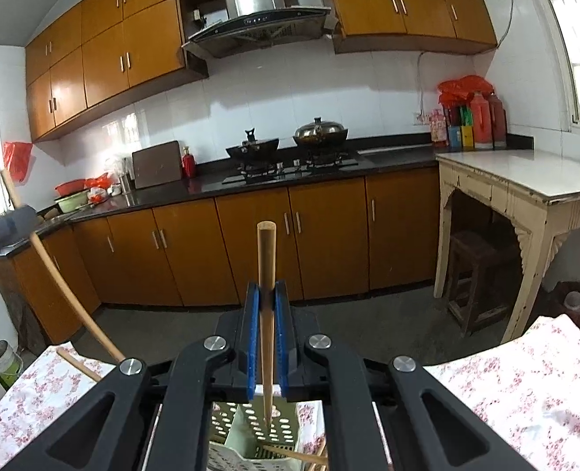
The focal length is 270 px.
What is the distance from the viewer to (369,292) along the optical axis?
1570mm

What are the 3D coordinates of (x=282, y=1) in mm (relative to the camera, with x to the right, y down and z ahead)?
(-12, -1352, 1153)

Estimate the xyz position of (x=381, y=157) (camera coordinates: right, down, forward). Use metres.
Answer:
(0.531, -0.440, 1.459)

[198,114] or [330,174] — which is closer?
[330,174]

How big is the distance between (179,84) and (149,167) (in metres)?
0.66

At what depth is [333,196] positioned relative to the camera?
132.2cm

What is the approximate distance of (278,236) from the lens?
1414 mm

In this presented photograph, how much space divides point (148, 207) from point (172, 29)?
1.10 meters

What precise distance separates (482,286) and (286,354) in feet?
4.05

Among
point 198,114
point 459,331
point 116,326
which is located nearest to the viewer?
point 459,331

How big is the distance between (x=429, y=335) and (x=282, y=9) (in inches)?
71.34

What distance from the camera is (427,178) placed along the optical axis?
1.25 m

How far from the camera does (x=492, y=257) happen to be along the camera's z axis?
906mm

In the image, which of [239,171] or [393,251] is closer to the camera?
[393,251]

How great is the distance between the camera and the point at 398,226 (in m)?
1.37

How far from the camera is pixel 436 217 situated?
133.5 centimetres

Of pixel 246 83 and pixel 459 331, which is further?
pixel 246 83

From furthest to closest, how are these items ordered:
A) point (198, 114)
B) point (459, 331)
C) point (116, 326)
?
1. point (198, 114)
2. point (116, 326)
3. point (459, 331)

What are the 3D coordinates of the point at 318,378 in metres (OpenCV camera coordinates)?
(0.009, 0.041, 0.071)

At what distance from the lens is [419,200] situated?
51.37 inches

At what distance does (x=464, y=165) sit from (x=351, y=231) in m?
0.67

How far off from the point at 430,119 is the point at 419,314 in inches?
50.24

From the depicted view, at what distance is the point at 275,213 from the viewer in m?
1.37
